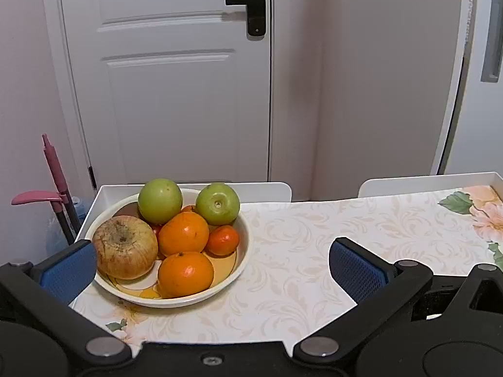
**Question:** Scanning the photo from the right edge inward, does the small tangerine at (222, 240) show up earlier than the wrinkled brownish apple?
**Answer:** yes

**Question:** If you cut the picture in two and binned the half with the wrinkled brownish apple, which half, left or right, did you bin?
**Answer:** left

